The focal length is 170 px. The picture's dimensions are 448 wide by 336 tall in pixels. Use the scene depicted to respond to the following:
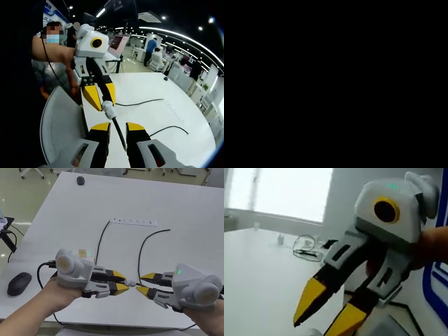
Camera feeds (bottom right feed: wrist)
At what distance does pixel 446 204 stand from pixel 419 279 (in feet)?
3.861

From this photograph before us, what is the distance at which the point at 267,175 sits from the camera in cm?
239.0

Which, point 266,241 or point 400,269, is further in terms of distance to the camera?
point 266,241

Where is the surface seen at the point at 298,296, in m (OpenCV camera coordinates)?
(-0.143, 0.169, 0.644)

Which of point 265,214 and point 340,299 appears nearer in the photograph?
point 340,299

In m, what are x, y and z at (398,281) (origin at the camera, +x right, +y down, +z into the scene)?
(0.065, 0.028, 0.171)

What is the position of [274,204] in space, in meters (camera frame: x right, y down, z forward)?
(-0.903, -0.740, 2.462)

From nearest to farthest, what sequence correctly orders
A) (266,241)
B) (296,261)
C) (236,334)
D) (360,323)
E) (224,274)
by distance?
(360,323)
(236,334)
(224,274)
(296,261)
(266,241)

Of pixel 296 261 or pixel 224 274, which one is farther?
pixel 296 261

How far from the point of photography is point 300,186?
2.380 meters

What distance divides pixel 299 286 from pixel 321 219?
181.7cm

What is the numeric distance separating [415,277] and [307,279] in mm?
2150

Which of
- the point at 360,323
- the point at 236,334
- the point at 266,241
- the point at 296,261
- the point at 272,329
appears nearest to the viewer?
the point at 360,323

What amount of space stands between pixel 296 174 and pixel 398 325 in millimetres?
2516

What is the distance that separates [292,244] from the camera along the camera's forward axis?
1.535 m

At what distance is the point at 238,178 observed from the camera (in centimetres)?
243.2

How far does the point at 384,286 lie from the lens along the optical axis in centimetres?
16.9

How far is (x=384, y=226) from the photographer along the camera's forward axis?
17.7 centimetres

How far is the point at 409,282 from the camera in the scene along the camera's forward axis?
8.229ft

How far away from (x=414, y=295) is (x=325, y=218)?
1.734 m

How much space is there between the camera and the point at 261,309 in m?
0.489

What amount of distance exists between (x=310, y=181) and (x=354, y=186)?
62.2 centimetres

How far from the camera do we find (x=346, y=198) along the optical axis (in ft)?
7.544
